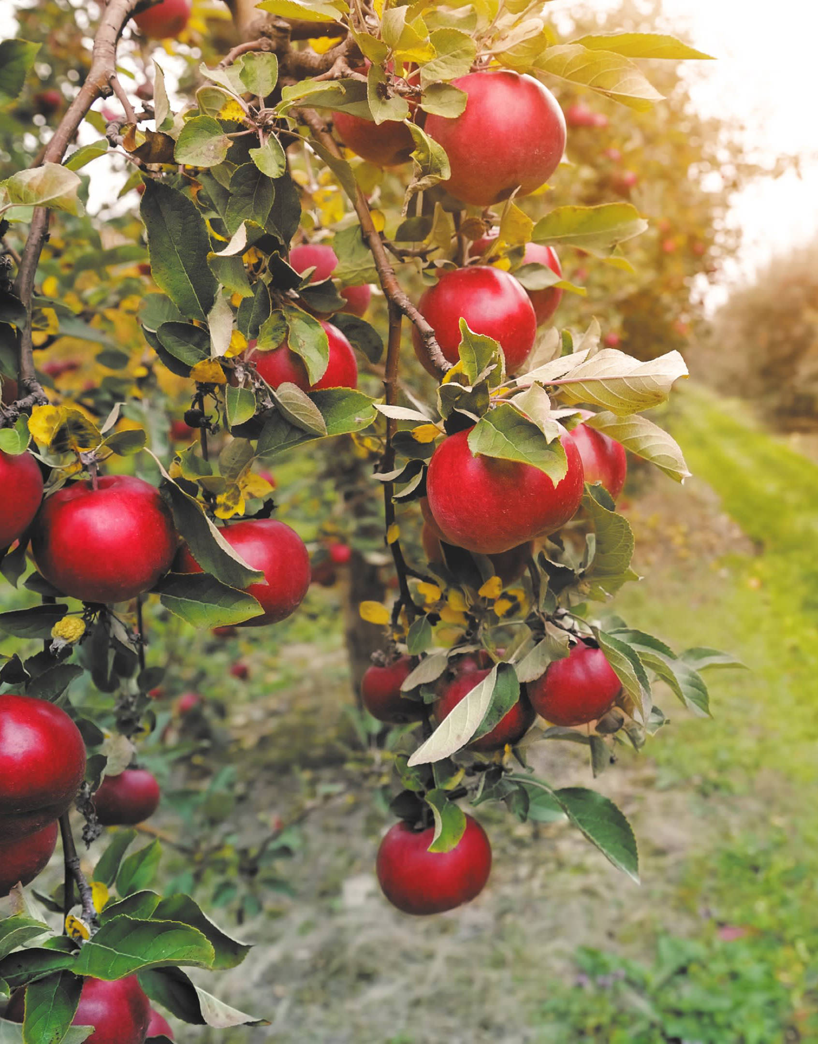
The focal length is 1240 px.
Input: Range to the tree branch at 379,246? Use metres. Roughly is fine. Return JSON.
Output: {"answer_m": 0.69}
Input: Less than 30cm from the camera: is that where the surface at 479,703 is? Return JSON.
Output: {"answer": false}
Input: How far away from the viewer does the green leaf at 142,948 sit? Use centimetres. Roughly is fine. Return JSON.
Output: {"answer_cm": 61}
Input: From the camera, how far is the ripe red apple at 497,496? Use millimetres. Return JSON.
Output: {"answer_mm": 624}
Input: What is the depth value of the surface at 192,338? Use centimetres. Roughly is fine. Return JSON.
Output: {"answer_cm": 68}
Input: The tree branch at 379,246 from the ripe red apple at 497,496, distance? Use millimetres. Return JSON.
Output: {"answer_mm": 168}
